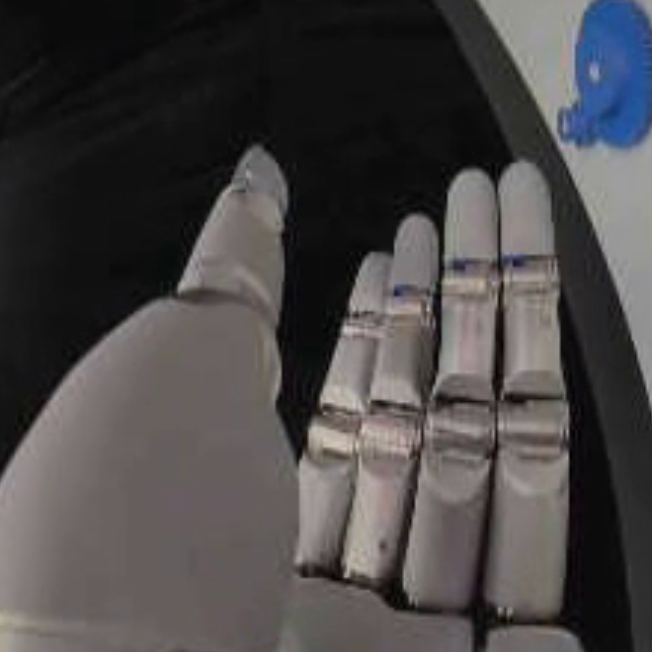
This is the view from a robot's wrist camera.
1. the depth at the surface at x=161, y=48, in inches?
43.8 inches.
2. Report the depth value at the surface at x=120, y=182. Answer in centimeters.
96.3 centimeters.
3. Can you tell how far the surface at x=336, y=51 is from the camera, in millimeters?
916 millimeters.
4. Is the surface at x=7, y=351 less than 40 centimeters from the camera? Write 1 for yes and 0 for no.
0
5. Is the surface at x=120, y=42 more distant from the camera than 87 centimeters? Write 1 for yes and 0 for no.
1
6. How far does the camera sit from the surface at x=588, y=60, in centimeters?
15.6 centimeters.
